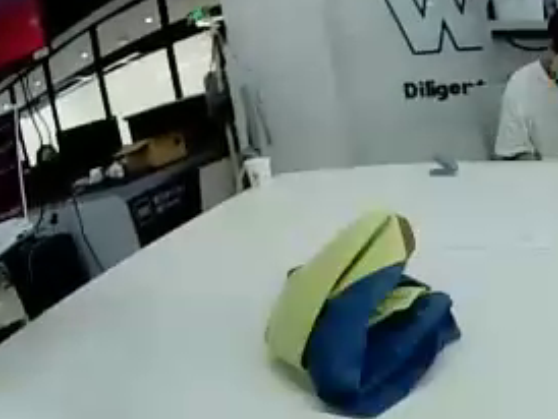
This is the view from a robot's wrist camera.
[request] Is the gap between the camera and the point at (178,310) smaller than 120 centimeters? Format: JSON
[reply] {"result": true}
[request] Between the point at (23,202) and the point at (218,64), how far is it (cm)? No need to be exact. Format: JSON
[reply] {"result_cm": 223}
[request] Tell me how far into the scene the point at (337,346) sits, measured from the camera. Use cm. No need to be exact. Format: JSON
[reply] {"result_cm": 32}
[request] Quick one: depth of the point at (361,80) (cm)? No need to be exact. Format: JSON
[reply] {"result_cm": 275}
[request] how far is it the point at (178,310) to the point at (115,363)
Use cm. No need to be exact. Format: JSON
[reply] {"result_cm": 13}
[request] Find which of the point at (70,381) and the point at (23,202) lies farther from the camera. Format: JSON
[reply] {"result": "point at (23,202)"}
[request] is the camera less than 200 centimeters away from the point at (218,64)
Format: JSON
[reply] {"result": false}
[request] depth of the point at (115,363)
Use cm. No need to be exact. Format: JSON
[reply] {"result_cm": 45}
